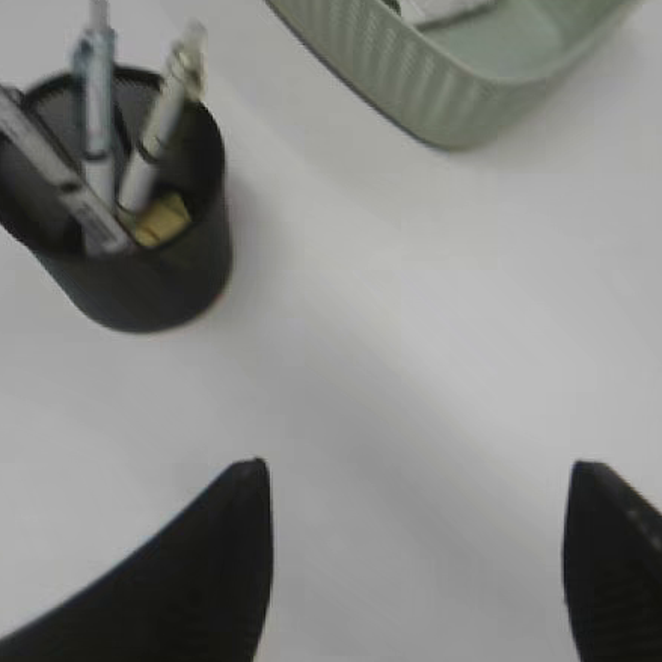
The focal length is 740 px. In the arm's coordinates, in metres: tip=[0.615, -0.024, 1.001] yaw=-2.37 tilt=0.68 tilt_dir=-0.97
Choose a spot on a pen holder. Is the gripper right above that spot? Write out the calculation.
Pen holder: at (115, 237)
Going straight down, the gripper lands at: (338, 536)
Gap right in the picture ≈ -0.096 m
Gap up in the picture ≈ 0.113 m
Picture right, in the arm's axes = (cos(yaw), sin(yaw)) = (cos(-2.37), sin(-2.37)) = (-0.717, -0.697)
Picture up, in the arm's axes = (-sin(yaw), cos(yaw)) = (0.697, -0.717)
Move = gap right × picture right + gap up × picture up = -0.096 × (-0.717, -0.697) + 0.113 × (0.697, -0.717) = (0.148, -0.014) m
Target = tip + move = (0.615, -0.024) + (0.148, -0.014) = (0.763, -0.038) m
Distance to move = √(0.148² + (-0.014)²) = 0.149 m
Lined up (within 0.02 m)? 0.149 ≥ 0.02, so no
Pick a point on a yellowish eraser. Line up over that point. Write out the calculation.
Yellowish eraser: at (160, 219)
Going straight down, the gripper lands at: (338, 536)
Gap right in the picture ≈ -0.084 m
Gap up in the picture ≈ 0.132 m
Picture right, in the arm's axes = (cos(yaw), sin(yaw)) = (cos(-2.37), sin(-2.37)) = (-0.717, -0.697)
Picture up, in the arm's axes = (-sin(yaw), cos(yaw)) = (0.697, -0.717)
Move = gap right × picture right + gap up × picture up = -0.084 × (-0.717, -0.697) + 0.132 × (0.697, -0.717) = (0.152, -0.036) m
Target = tip + move = (0.615, -0.024) + (0.152, -0.036) = (0.767, -0.060) m
Distance to move = √(0.152² + (-0.036)²) = 0.156 m
Lined up already (within 0.02 m)? 0.156 ≥ 0.02, so no
